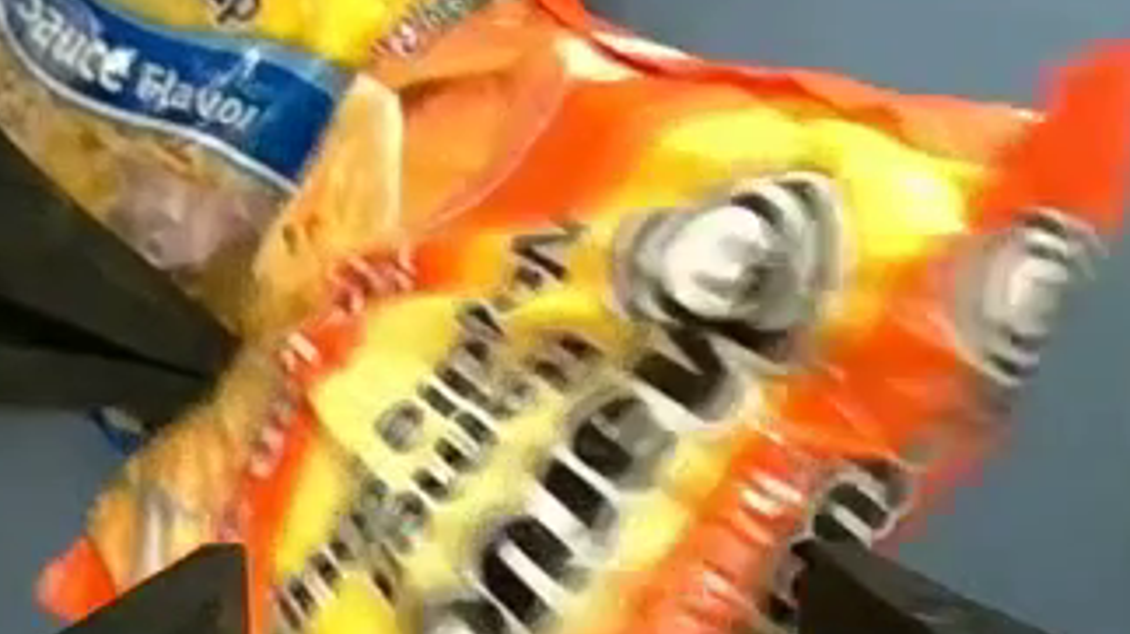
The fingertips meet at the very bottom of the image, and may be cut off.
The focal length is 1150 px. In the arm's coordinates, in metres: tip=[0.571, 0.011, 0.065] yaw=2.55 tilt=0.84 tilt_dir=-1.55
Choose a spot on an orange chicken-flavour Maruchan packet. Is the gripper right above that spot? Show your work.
Orange chicken-flavour Maruchan packet: pixel (666, 278)
Going straight down, the gripper lands at: (651, 629)
Error right in the picture ≈ 0.006 m
Error up in the picture ≈ 0.039 m
Picture right, in the arm's axes = (cos(yaw), sin(yaw)) = (cos(2.55), sin(2.55)) = (-0.830, 0.558)
Picture up, in the arm's axes = (-sin(yaw), cos(yaw)) = (-0.558, -0.830)
Move = error right × picture right + error up × picture up = 0.006 × (-0.830, 0.558) + 0.039 × (-0.558, -0.830) = (-0.027, -0.029) m
Target = tip + move = (0.571, 0.011) + (-0.027, -0.029) = (0.544, -0.018) m
Length of the move = √((-0.027)² + (-0.029)²) = 0.040 m
Lined up (within 0.02 m)? 0.040 ≥ 0.02, so no
